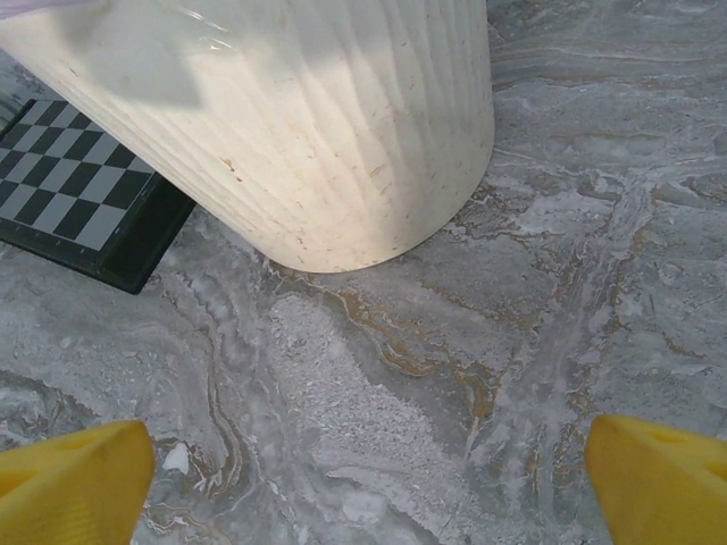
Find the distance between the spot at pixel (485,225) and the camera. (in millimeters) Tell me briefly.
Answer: From the lens, the spot at pixel (485,225) is about 289 millimeters away.
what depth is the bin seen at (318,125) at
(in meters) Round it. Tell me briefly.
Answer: In this image, the depth of the bin seen at (318,125) is roughly 0.18 meters.
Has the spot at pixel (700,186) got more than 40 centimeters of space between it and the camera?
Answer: No.
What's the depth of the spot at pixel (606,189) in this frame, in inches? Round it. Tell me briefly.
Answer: Relative to the camera, the spot at pixel (606,189) sits at a depth of 11 inches.
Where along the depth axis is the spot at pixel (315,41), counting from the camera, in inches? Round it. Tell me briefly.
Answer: The spot at pixel (315,41) lies at roughly 6 inches from the camera.
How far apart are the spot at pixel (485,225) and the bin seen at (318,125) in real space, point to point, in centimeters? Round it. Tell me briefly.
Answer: From the spot at pixel (485,225) to the bin seen at (318,125) it is 15 centimeters.
